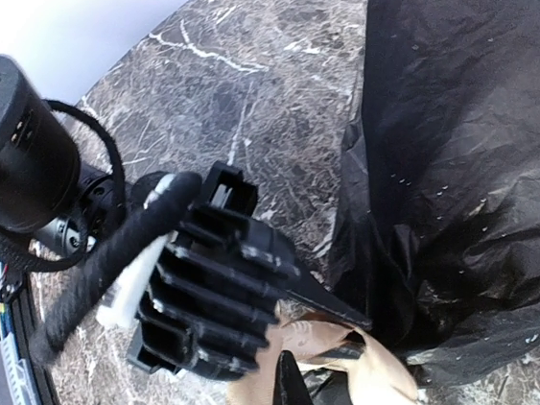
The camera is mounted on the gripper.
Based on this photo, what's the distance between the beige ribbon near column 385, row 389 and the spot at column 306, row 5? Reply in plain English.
They're about 403 millimetres apart.
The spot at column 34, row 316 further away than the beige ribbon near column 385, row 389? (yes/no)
yes
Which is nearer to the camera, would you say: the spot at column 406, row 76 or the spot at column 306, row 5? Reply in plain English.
Closer: the spot at column 406, row 76
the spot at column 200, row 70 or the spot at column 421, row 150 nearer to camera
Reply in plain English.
The spot at column 421, row 150.
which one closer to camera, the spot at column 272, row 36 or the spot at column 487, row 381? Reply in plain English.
Pretty sure it's the spot at column 487, row 381.
